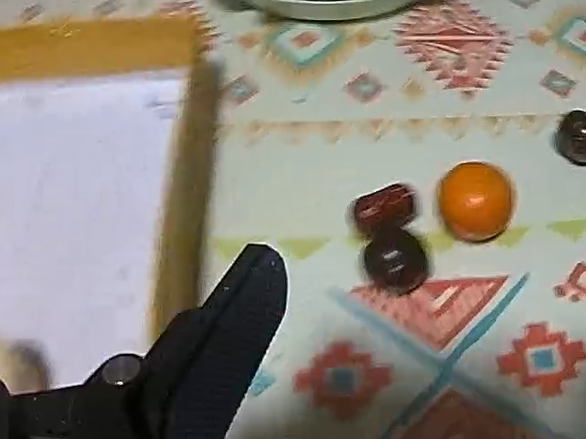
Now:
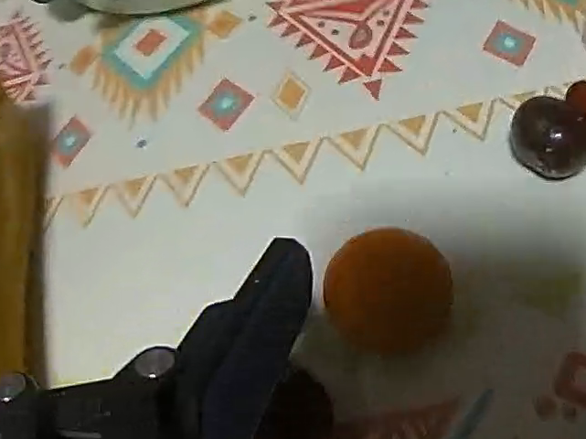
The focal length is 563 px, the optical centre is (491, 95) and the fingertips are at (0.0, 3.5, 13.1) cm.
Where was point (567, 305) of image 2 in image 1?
[580, 236]
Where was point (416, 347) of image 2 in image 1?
[485, 241]
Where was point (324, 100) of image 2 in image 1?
[434, 97]
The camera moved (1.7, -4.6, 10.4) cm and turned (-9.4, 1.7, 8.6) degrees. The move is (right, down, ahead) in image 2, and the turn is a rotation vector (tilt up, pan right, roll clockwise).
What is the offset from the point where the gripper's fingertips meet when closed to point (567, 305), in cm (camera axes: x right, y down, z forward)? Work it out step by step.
Same point in image 1: (580, 236)
Lens distortion: significant, but it mostly cancels in the depth
Corrected for the turn = (580, 236) rotated by (9.4, -1.7, -8.6) degrees = (574, 128)
Shift in y = 128 − 305 = -177 px
Pixels from centre = 128 − 95 = 33 px
Depth = (focal length × move down − pixels from centre × move ahead) ÷ shift = (563 × (-4.6) − 33 × 10.4) ÷ (-177) = (-2589.8 − 343.2) ÷ (-177) = -2933 ÷ (-177) = 16.6 cm
Right of the camera ≈ 2.4 cm
Down from the camera ≈ 6.6 cm
Offset = (right, down, depth) − fingertips = (2.4, 6.6, 16.6) − (0.0, 3.5, 13.1) = (2.4, 3.1, 3.5) cm
Would closing now pinch that exact spot? no
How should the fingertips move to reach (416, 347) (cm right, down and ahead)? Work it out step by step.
Same point in image 1: (485, 241)
Lens distortion: too large to triangulate
Depth ≈ 13.5 cm
Right of the camera ≈ -2.0 cm
Down from the camera ≈ 6.6 cm
Offset = (right, down, depth) − fingertips = (-2.0, 6.6, 13.5) − (0.0, 3.5, 13.1) = (-2.0, 3.1, 0.4) cm
Would closing now pinch that exact spot? no
